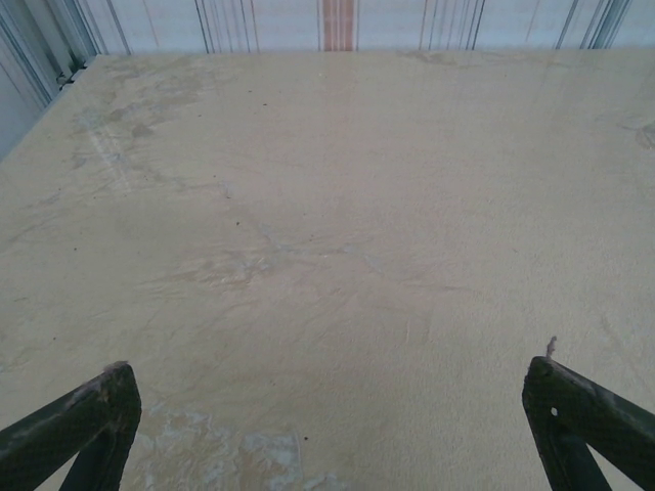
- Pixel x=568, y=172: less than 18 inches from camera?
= yes
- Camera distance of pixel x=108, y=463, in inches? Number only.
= 3.3
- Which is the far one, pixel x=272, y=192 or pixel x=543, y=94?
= pixel x=543, y=94
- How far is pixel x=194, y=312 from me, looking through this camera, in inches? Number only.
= 7.7
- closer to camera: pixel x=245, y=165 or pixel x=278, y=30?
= pixel x=245, y=165
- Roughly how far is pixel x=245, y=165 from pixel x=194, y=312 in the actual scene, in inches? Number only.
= 4.5
